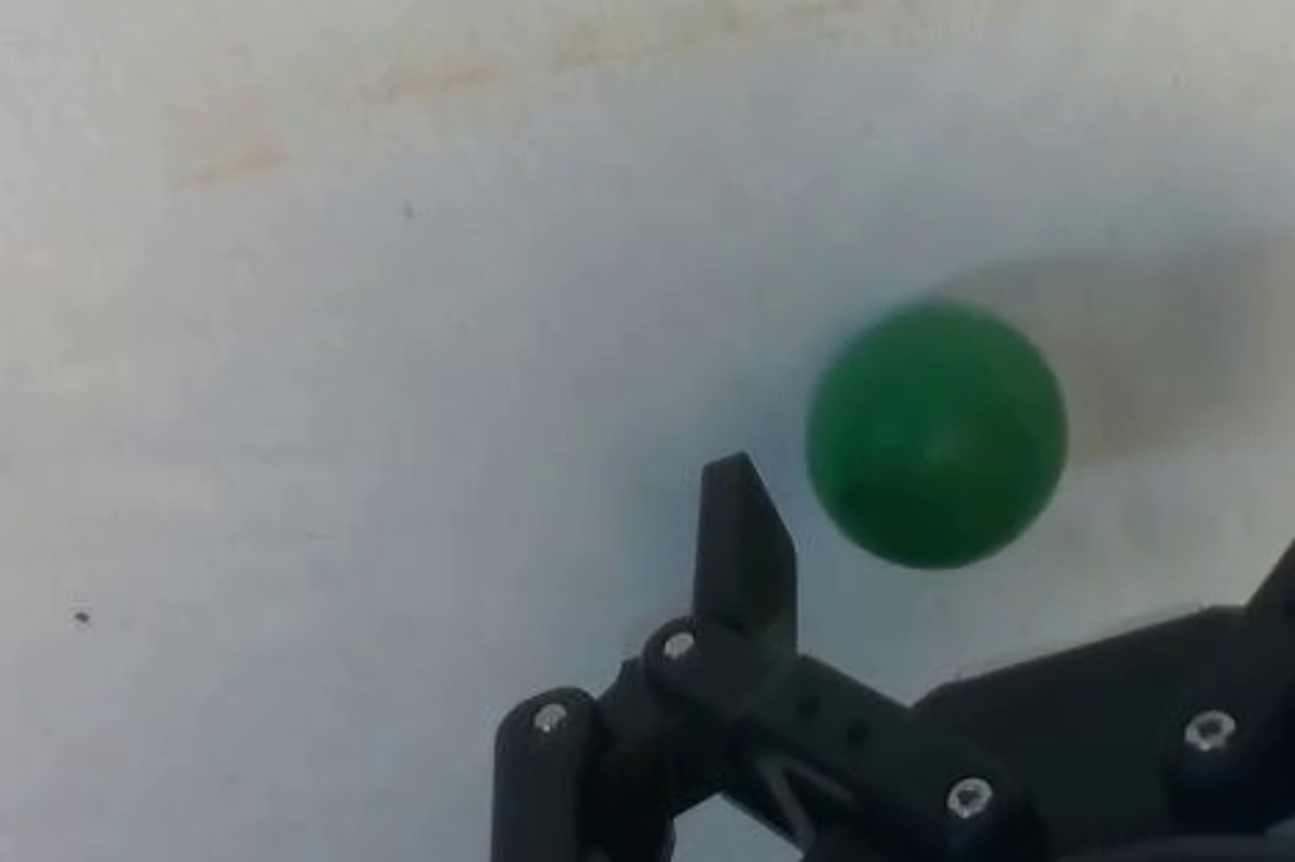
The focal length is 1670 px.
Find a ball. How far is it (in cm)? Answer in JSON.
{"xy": [940, 435], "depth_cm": 26.0}
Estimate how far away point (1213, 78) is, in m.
0.262
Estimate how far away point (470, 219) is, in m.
0.285
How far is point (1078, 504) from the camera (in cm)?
31.4
